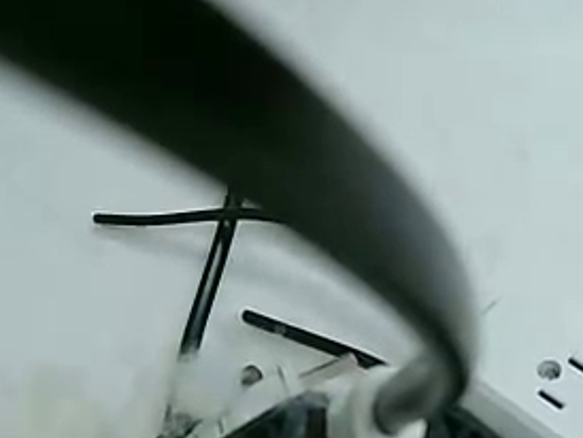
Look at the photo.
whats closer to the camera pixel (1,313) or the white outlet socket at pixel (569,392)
The white outlet socket at pixel (569,392).

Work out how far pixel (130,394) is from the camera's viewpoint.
27.1 cm.

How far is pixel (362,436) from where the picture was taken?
11.8 cm.

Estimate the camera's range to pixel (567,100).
30.1 cm.

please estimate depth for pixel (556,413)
21.4 cm.

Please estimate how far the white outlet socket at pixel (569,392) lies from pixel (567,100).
11.8 cm.

